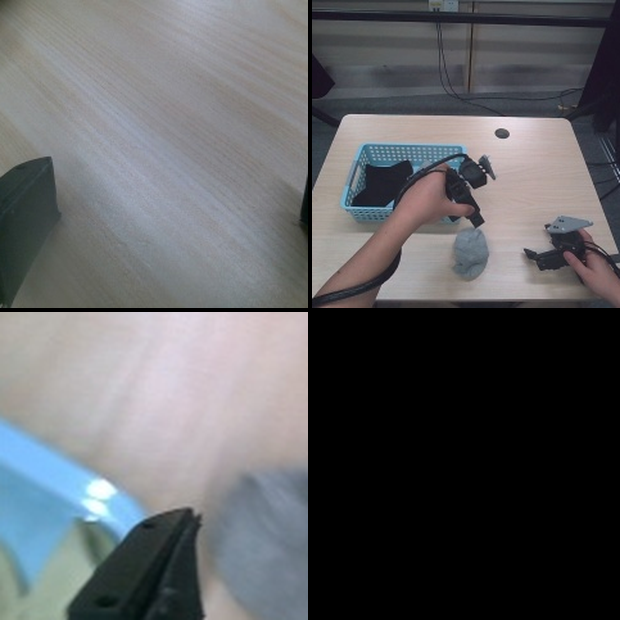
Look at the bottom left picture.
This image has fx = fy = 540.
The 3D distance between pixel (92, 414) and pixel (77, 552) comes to 62 millimetres.
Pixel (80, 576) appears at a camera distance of 217 millimetres.
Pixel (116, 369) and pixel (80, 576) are 91 millimetres apart.
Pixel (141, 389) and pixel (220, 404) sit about 35 millimetres from each other.
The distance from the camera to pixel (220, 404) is 242 millimetres.
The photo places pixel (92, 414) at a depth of 248 millimetres.
